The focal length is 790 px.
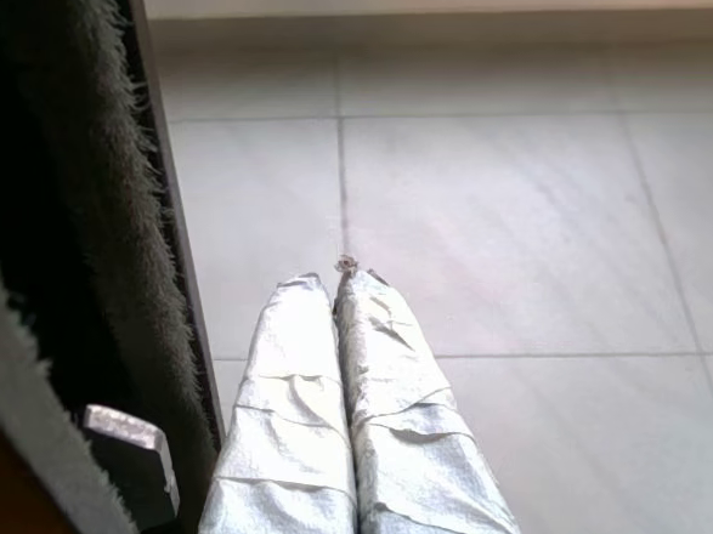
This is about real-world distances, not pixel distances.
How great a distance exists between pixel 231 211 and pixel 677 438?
2.825ft

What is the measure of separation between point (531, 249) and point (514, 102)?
37.5 centimetres

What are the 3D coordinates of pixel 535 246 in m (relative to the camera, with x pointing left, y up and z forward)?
(-0.319, 0.032, 1.502)

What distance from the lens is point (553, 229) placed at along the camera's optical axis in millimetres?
1528

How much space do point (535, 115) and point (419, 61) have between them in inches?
10.75

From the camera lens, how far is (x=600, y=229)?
153.4cm

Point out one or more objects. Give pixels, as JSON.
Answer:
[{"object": "small metal latch", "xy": [131, 442]}]

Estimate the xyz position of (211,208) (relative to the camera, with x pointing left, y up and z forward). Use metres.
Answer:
(0.280, 0.110, 1.499)

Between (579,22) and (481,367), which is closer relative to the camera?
(481,367)

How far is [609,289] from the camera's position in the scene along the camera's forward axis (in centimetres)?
145.5

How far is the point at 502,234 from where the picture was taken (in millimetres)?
1513

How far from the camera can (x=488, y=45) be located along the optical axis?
1805 mm

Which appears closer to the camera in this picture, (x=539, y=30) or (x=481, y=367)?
(x=481, y=367)

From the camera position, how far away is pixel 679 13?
1817mm

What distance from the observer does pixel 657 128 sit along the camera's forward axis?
1.696 meters

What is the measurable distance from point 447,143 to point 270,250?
0.438m

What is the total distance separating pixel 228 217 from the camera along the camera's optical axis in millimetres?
1491
